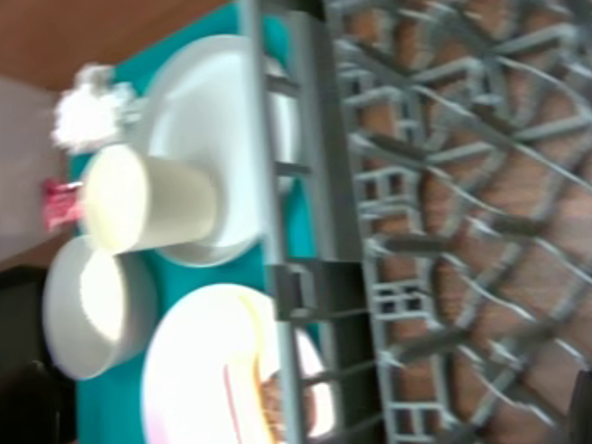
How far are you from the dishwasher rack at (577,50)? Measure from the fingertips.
10.5 inches
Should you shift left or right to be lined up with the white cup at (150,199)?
left
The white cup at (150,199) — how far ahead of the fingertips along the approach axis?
10.4 inches
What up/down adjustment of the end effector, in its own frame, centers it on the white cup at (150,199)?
down by 3.5 inches
